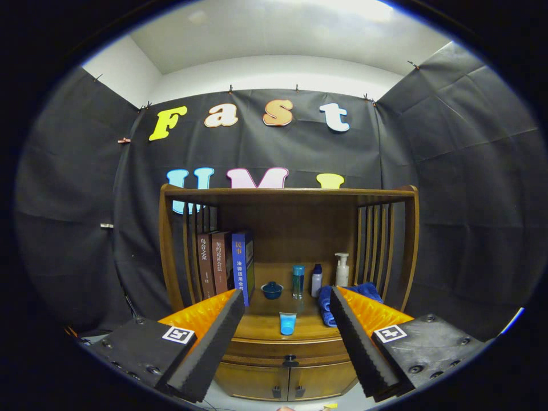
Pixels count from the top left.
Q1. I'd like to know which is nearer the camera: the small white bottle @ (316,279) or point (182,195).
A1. point (182,195)

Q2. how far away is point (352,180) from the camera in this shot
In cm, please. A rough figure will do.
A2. The depth is 94 cm.

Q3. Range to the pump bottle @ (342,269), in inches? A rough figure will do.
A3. 23 in or so.

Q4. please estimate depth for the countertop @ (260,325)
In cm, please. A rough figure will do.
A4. It's 42 cm away.

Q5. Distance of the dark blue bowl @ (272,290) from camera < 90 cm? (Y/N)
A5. Y

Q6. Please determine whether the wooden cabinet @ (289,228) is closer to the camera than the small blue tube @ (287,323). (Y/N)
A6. N

